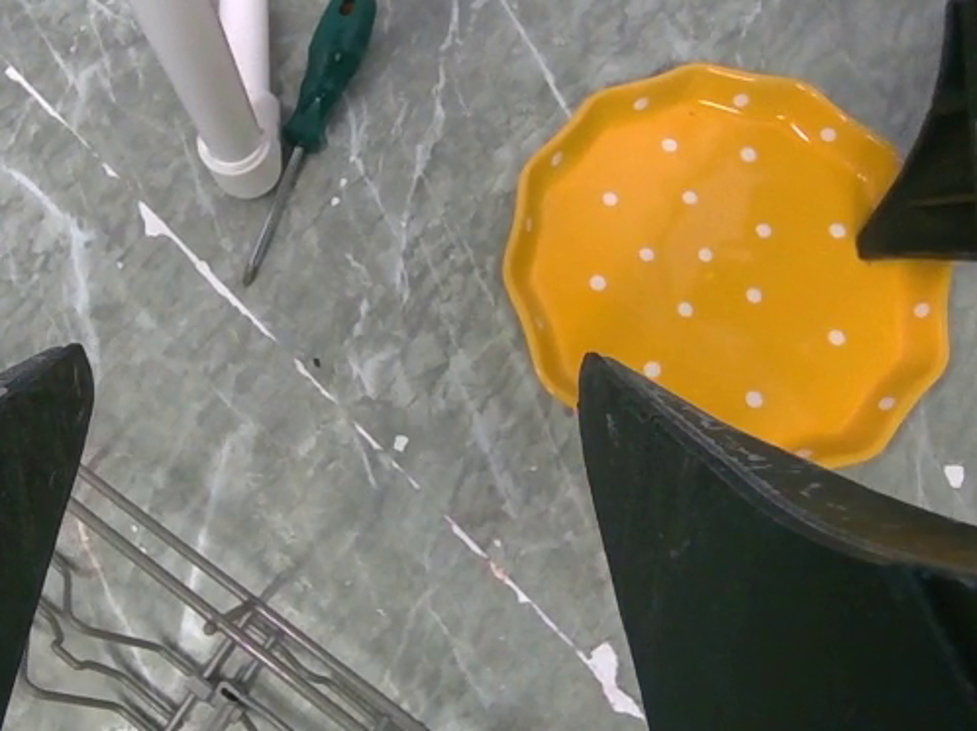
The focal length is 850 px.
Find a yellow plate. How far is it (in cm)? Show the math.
Pixel: (707, 183)
Opposite edges: (518, 203), (946, 305)
Size in pixels = √((946 - 518)² + (305 - 203)²) = 440 px
Real size ≈ 19.1 cm
Distance from the camera = focal length × real size / size in pixels = 850 × 19.1 / 440 = 36.9 cm
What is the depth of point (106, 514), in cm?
38.6
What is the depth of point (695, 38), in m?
0.433
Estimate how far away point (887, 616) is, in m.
0.062
